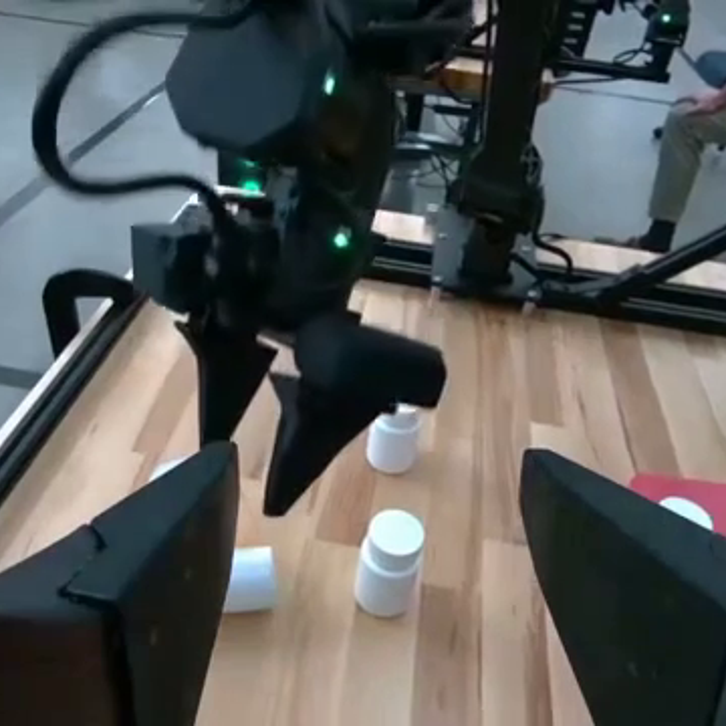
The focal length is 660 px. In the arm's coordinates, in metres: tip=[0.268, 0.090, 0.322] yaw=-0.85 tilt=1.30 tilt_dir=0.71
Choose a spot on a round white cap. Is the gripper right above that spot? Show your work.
Round white cap: at (396, 533)
Going straight down, the gripper lands: below the image
Gap right in the image: about 0.041 m
Gap up in the image: about 0.198 m
Image right, in the arm's axes = (cos(yaw), sin(yaw)) = (cos(-0.85), sin(-0.85)) = (0.660, -0.751)
Image up, in the arm's axes = (-sin(yaw), cos(yaw)) = (0.751, 0.660)
Move = gap right * image right + gap up * image up = 0.041 * (0.660, -0.751) + 0.198 * (0.751, 0.660) = (0.176, 0.100) m
New position = tip + move = (0.268, 0.090) + (0.176, 0.100) = (0.444, 0.190) m
Distance to move = sqrt(0.176^2 + 0.100^2) = 0.202 m
Lined up (within 0.02 m)? 0.202 >= 0.02, so no
